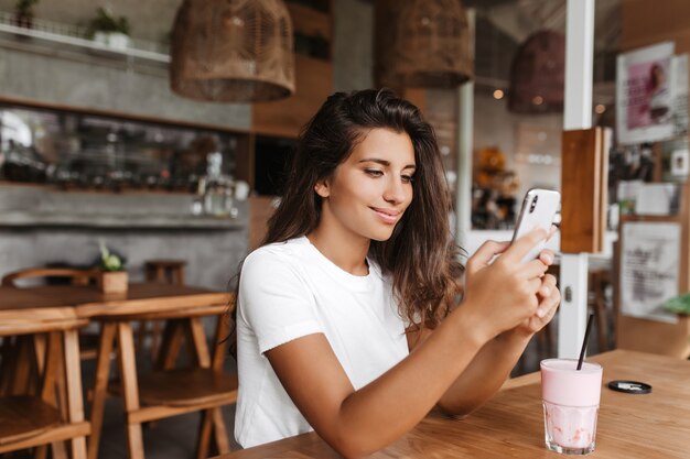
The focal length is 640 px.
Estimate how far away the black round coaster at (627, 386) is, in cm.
126.3
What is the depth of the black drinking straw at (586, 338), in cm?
93.8
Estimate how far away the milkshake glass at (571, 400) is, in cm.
88.7
